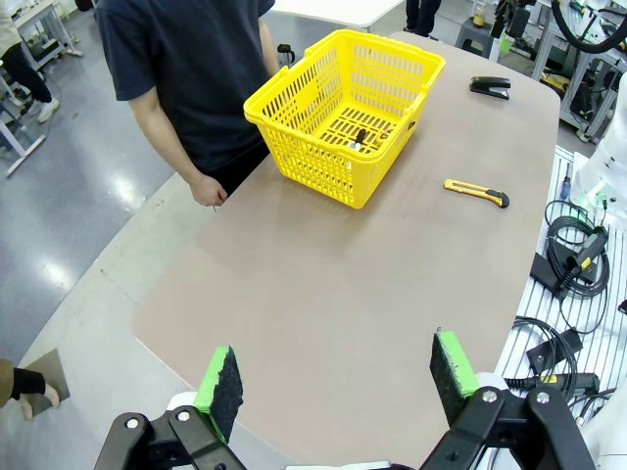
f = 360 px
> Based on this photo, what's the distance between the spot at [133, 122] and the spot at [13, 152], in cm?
143.1 centimeters
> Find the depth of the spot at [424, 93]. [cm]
56.8 centimeters
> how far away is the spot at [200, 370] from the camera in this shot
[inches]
21.2 inches
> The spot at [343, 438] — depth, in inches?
18.6 inches
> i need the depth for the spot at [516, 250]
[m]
0.608 meters
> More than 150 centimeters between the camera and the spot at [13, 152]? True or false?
true
